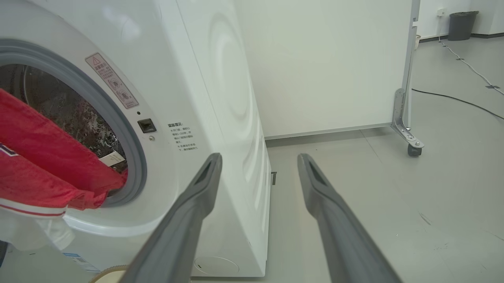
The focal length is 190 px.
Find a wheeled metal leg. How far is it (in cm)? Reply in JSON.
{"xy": [415, 146], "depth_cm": 73.2}
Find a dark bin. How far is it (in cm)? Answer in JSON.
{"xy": [457, 30], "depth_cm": 217.4}
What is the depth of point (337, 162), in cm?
84.8
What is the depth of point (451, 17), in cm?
211.8
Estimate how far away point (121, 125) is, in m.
0.298
